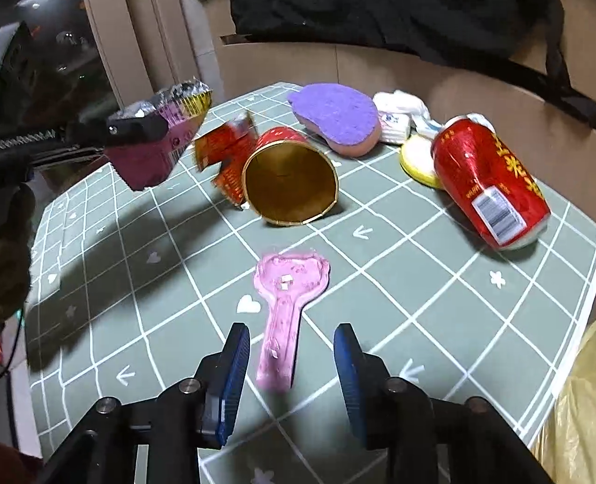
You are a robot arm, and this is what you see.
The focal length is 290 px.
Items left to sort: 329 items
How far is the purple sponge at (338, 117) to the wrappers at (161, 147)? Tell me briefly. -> About 18 centimeters apart.
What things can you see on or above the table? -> There is a pink spoon-like object, a red can, an open container lying on its side, a purple-topped sponge, some crumpled wrappers and black gripper parts.
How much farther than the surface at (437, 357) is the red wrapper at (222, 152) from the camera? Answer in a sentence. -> Depth difference is 7 centimeters.
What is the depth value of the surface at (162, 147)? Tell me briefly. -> About 17 centimeters.
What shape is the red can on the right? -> A cylinder
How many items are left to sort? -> There are 329 items left to sort.
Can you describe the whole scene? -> A table covered with a grey-green cloth with white grid lines holds several pieces of clutter, including packaging and a can. Black gripper fingers reach in from the bottom, and another black gripper at the left holds a pink, shiny piece of packaging. A black bag or cloth lies along the back, beyond the table.
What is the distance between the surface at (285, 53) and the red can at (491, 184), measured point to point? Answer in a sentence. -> I get 49 centimeters.
